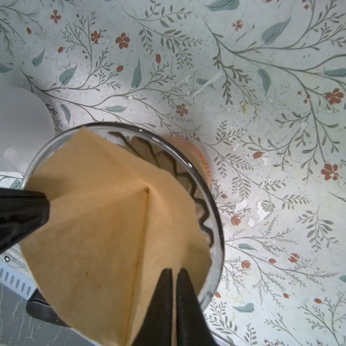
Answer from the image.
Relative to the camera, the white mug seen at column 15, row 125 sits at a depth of 20.9 cm.
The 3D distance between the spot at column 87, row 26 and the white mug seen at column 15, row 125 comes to 13.9 cm.
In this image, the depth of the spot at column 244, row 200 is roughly 23.7 cm.
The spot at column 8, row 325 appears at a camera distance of 34.3 cm.
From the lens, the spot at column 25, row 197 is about 8.9 cm away.
